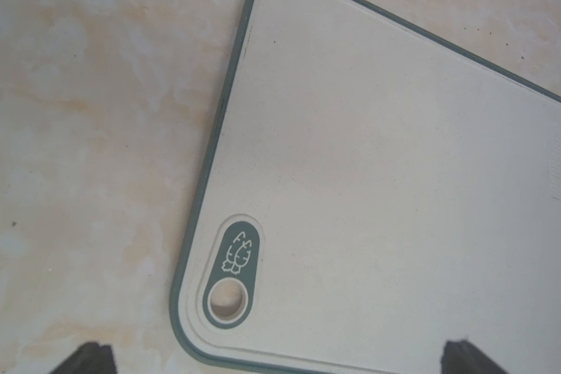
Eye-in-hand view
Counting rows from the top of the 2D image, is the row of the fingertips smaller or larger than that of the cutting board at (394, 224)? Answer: Larger.
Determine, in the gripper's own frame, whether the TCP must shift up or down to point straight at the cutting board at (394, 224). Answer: Down.
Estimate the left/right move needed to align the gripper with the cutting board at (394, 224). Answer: Right: 11.0cm.
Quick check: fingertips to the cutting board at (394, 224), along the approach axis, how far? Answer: 16.0cm.
